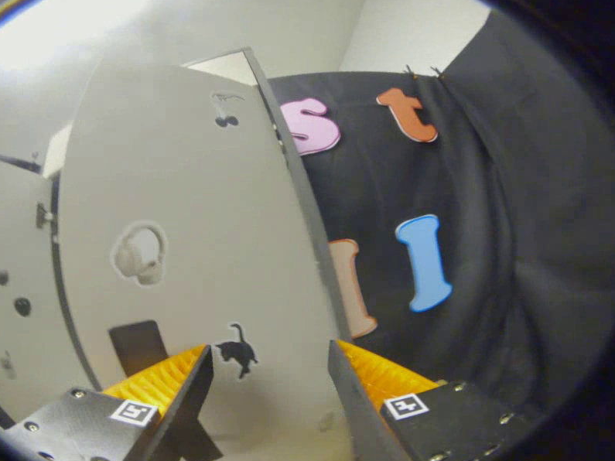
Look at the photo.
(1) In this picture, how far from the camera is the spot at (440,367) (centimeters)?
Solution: ~71.2 cm.
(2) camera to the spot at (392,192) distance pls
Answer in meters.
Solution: ~0.750 m.
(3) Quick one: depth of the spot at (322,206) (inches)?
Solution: ~28.5 in.
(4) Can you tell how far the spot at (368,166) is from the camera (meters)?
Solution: ~0.749 m.
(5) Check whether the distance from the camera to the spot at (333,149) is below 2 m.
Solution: Yes.
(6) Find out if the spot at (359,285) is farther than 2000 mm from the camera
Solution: No.
